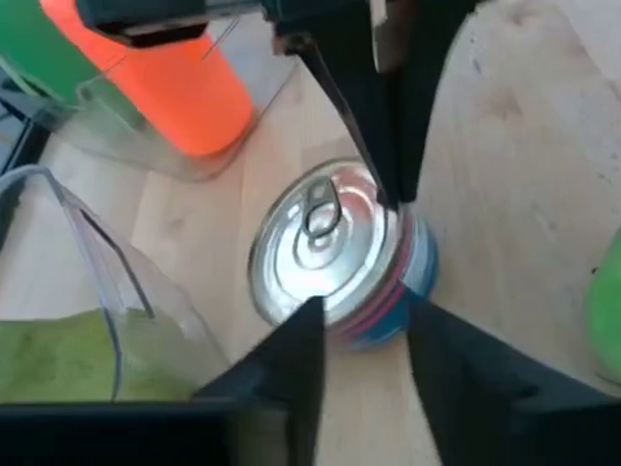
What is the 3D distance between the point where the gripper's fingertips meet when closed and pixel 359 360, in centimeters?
9.5

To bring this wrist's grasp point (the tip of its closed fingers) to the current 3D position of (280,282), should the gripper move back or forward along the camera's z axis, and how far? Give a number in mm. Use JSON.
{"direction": "forward", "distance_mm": 65}

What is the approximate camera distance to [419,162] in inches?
5.99

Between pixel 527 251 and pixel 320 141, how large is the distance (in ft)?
0.483

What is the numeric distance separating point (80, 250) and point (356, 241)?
24.1 cm

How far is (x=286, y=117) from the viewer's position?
30.6cm

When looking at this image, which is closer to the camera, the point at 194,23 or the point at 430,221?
the point at 194,23

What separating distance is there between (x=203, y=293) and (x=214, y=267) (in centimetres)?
1.7

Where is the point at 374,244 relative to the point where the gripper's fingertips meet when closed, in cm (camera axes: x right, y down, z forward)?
(1.0, -1.6, 4.9)

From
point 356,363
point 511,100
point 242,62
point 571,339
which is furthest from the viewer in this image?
point 242,62

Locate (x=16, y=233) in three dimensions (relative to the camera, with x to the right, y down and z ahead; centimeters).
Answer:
(-25.3, 0.1, 36.8)

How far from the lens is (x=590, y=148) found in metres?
0.201

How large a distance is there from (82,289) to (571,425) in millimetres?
316

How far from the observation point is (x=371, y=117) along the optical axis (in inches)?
5.60

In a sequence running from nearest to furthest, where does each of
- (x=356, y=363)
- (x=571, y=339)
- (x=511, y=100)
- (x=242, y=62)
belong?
(x=571, y=339) → (x=356, y=363) → (x=511, y=100) → (x=242, y=62)

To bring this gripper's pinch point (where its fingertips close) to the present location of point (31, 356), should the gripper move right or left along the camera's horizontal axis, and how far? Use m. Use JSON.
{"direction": "left", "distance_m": 0.133}

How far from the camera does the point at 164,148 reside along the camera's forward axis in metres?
0.345

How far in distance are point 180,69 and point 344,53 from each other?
0.173m

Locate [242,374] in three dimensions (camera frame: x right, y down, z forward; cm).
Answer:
(-1.1, 2.2, 6.6)

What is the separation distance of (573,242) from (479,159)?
2.59 inches

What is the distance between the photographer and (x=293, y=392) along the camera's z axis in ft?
0.204

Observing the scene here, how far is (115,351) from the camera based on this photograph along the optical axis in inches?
7.54

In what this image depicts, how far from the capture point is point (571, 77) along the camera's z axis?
226mm

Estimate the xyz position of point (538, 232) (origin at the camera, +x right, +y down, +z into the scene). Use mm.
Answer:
(107, 0, 191)

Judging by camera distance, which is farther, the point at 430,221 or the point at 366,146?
the point at 430,221

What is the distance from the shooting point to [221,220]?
278mm

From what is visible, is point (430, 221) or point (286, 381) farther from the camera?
point (430, 221)
